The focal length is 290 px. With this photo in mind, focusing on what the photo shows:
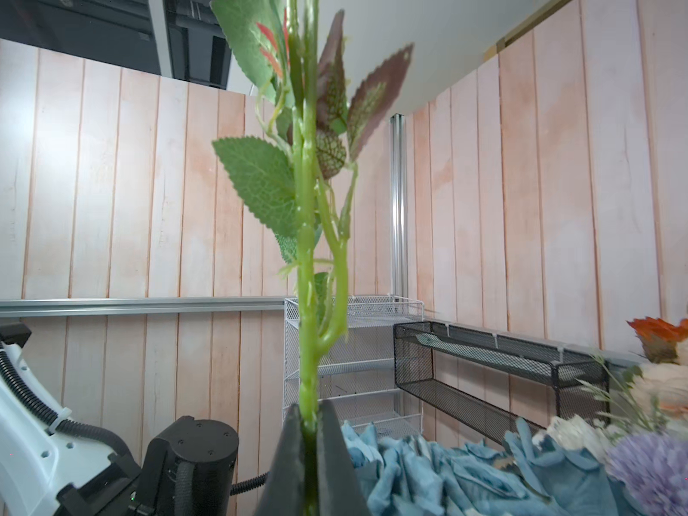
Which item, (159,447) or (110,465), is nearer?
(159,447)

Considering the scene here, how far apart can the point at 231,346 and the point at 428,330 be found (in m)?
0.467

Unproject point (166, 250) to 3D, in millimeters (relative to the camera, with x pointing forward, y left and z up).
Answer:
(611, 407, 17)

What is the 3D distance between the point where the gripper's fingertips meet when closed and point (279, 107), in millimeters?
93

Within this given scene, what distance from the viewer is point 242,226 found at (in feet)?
2.274

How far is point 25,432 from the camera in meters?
0.222

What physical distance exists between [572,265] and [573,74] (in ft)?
1.005

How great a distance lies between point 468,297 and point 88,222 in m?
0.849

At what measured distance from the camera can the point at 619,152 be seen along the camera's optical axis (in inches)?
19.36

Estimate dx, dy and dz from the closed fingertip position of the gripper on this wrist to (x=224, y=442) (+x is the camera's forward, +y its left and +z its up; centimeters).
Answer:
(14.1, 8.8, -9.8)

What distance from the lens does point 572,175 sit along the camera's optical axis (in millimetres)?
541

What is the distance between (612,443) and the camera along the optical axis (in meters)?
0.256

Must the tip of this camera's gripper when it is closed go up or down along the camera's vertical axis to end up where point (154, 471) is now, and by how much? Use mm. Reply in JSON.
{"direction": "down", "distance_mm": 112}

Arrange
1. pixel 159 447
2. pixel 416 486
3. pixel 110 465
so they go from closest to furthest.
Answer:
1. pixel 416 486
2. pixel 159 447
3. pixel 110 465

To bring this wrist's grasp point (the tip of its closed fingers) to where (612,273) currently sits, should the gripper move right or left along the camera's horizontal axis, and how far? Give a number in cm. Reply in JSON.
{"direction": "right", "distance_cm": 41.5}

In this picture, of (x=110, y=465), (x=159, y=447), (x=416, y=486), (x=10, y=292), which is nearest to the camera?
(x=416, y=486)

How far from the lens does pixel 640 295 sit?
0.469 meters

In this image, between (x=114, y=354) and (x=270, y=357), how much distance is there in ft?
1.101

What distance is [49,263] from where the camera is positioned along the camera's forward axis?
50.7cm

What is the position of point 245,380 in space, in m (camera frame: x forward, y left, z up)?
(0.673, 0.241, -0.276)

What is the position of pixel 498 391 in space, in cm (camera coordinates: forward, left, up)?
(63.6, -30.7, -25.3)

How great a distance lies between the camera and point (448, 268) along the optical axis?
2.469 ft

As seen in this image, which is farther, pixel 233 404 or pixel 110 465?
pixel 233 404

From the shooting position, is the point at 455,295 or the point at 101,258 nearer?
the point at 101,258

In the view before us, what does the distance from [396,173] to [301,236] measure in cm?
85.2

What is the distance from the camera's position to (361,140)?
0.090 m

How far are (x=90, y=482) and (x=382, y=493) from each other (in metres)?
0.260
